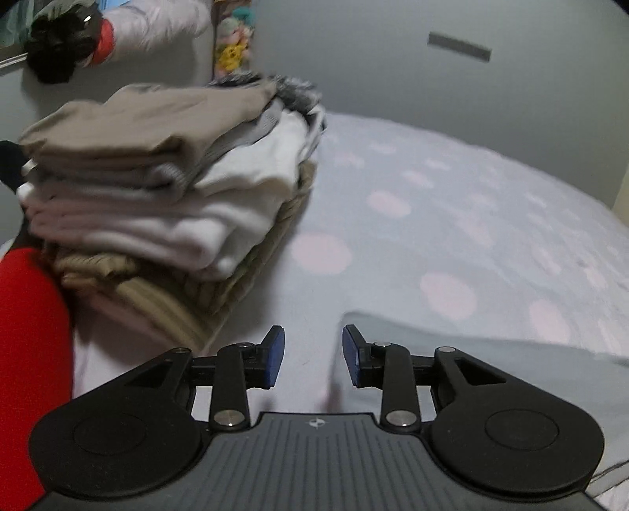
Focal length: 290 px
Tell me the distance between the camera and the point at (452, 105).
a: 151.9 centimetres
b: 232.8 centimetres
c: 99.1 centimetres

a

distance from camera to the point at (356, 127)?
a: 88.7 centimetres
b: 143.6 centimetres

a

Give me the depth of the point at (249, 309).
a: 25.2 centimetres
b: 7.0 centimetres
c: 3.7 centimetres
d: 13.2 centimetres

a

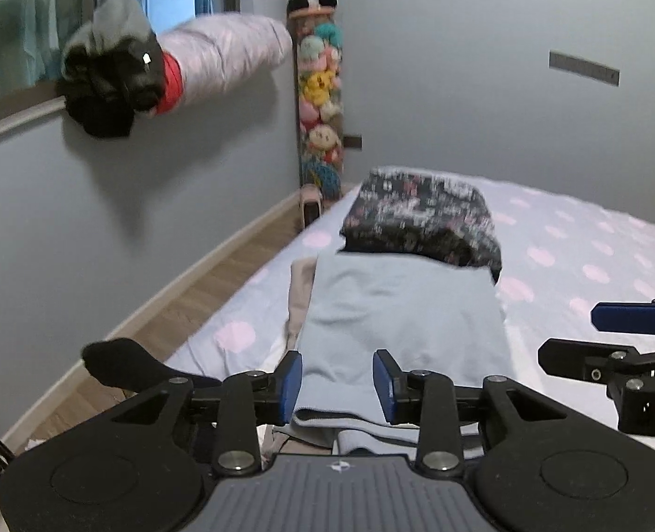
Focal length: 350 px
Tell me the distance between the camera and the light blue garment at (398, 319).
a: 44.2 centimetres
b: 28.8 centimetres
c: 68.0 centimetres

b

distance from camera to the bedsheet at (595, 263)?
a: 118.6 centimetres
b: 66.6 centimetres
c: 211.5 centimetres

b

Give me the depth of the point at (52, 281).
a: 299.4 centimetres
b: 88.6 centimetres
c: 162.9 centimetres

b

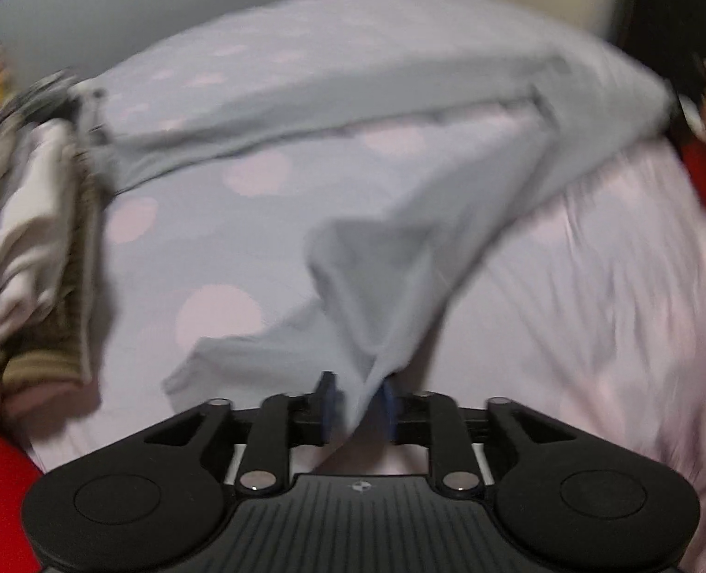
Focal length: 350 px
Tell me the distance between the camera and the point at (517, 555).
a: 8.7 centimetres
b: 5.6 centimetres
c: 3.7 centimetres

c

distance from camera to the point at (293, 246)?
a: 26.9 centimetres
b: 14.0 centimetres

a

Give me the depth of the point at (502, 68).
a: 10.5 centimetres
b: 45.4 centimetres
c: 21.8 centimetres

b

